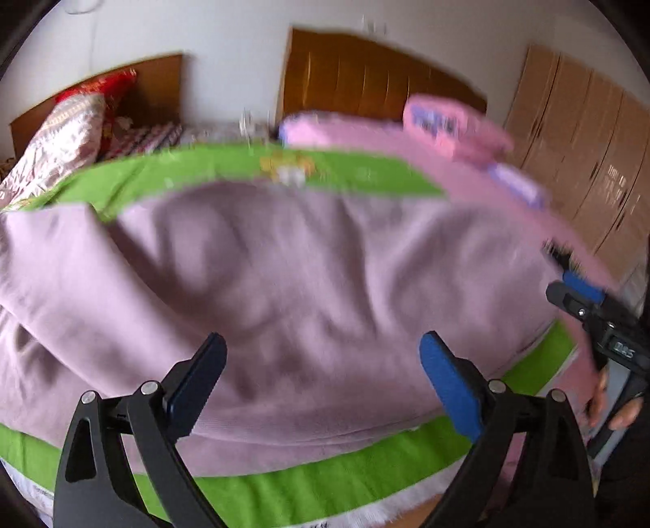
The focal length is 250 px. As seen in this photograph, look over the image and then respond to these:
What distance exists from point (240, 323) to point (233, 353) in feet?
0.077

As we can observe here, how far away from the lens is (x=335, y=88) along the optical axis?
1.273m

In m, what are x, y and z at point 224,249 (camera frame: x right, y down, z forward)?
(-0.084, -0.018, 0.202)

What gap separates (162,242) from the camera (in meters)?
0.179

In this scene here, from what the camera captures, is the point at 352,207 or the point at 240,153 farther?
the point at 240,153

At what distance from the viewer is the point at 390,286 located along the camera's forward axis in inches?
8.64

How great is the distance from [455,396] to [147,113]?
179.8cm

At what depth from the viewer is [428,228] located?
11.25 inches

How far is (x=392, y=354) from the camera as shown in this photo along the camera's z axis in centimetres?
17.8

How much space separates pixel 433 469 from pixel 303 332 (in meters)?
0.146

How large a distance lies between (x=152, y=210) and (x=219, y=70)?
1.536 meters

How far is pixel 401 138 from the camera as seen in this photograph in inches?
49.43

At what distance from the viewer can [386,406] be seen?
149 millimetres

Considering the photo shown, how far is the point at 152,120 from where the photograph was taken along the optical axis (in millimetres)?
1086

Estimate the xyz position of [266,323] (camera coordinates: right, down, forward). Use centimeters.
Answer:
(-4.1, 3.9, 17.5)

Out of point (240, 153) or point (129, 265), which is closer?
point (129, 265)

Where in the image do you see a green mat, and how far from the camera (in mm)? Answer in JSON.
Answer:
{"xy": [325, 483], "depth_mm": 117}
